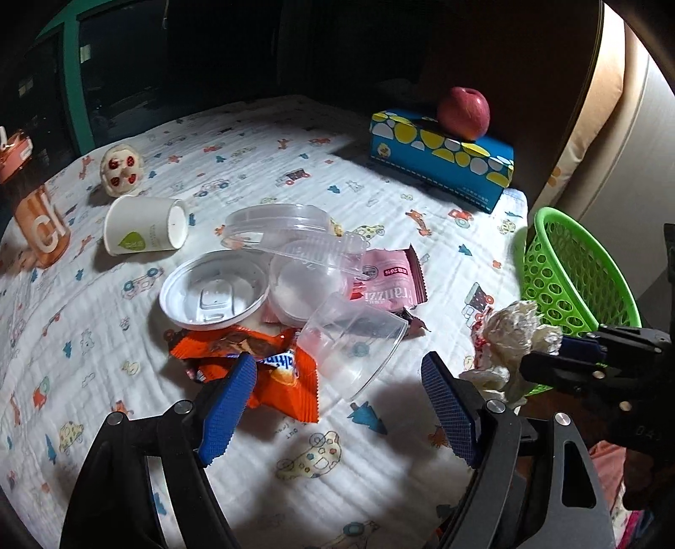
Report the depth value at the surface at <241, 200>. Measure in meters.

Approx. 0.300 meters

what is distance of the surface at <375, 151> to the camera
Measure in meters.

Approx. 0.382 meters

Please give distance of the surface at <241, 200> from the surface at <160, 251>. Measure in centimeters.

Approx. 11.9 centimeters

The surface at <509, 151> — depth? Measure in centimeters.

Approx. 31.2 centimeters

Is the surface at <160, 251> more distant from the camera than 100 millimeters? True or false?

True

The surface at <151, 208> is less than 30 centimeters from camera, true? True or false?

True

